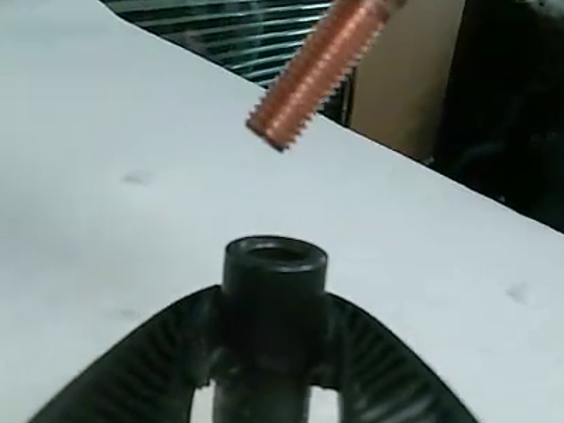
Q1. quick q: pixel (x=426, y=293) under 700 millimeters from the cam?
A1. Yes

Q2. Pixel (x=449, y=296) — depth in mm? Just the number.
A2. 371

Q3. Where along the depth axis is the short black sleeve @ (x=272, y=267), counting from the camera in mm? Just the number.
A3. 118

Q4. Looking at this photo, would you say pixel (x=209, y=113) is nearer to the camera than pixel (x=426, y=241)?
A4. No

